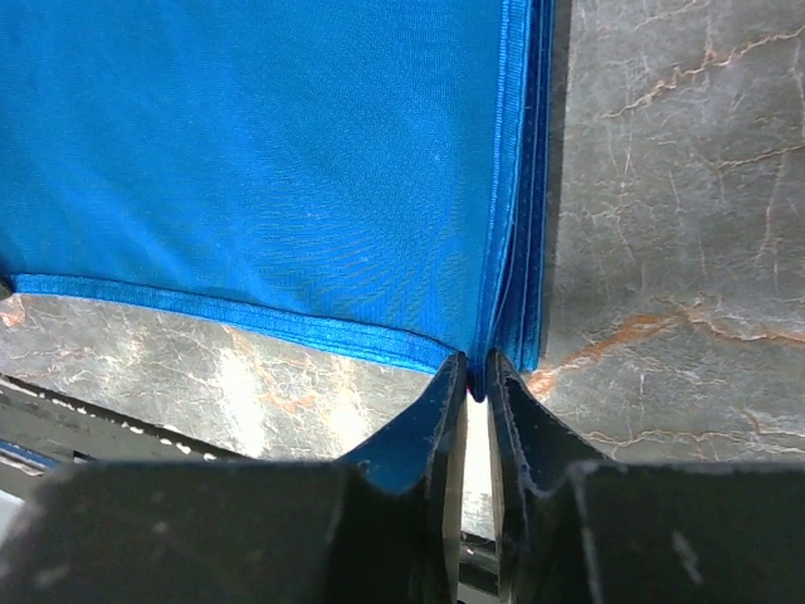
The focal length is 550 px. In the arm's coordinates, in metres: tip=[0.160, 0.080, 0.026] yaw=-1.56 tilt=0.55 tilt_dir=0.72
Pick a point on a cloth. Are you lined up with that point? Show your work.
Cloth: pixel (250, 164)
Spot straight below the gripper: (502, 329)
Offset right in the picture ≈ -0.085 m
Offset up in the picture ≈ 0.044 m
Picture right, in the arm's axes = (cos(yaw), sin(yaw)) = (cos(-1.56), sin(-1.56)) = (0.011, -1.000)
Picture up, in the arm's axes = (-sin(yaw), cos(yaw)) = (1.000, 0.011)
Move = offset right * picture right + offset up * picture up = -0.085 * (0.011, -1.000) + 0.044 * (1.000, 0.011) = (0.043, 0.085) m
Target = tip + move = (0.160, 0.080) + (0.043, 0.085) = (0.203, 0.165) m
Length of the move = sqrt(0.043^2 + 0.085^2) = 0.095 m
Lined up (within 0.02 m)? 0.095 >= 0.02, so no
